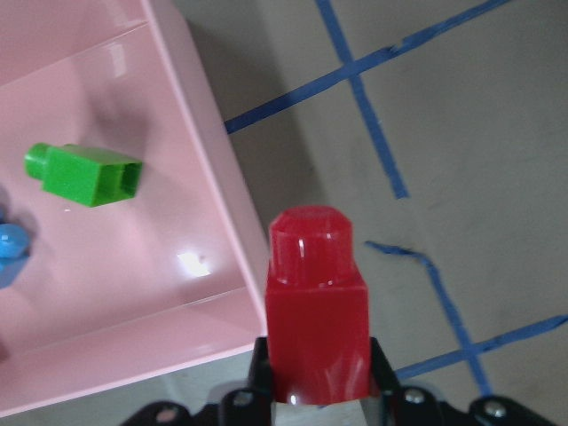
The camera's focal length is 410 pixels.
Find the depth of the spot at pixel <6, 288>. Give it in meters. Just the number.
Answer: 0.368
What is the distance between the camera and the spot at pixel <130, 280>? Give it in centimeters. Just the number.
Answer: 35.1
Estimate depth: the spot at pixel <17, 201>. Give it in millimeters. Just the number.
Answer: 353
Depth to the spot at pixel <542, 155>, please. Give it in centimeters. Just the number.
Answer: 29.8
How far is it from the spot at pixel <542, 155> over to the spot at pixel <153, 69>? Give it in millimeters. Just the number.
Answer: 298
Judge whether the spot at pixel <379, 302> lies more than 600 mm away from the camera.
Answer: no
